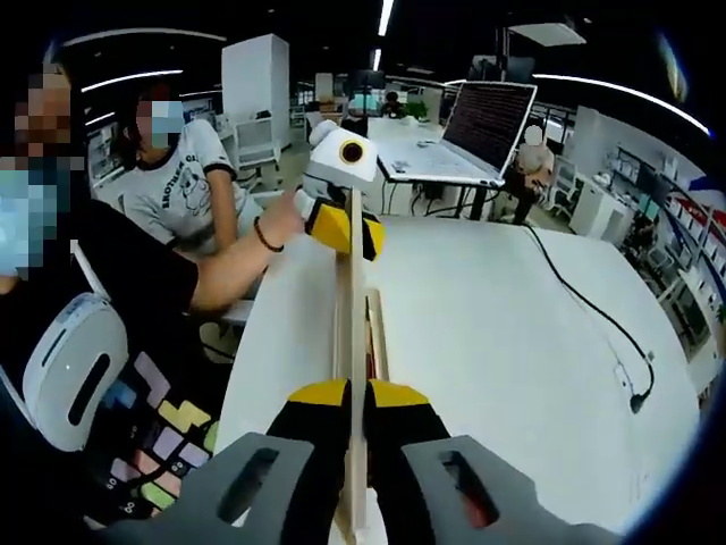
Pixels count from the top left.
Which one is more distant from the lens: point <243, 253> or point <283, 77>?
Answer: point <283, 77>
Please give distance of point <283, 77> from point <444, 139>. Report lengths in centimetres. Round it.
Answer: 422
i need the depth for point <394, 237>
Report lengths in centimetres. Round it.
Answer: 45
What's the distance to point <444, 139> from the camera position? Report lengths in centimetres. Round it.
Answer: 65
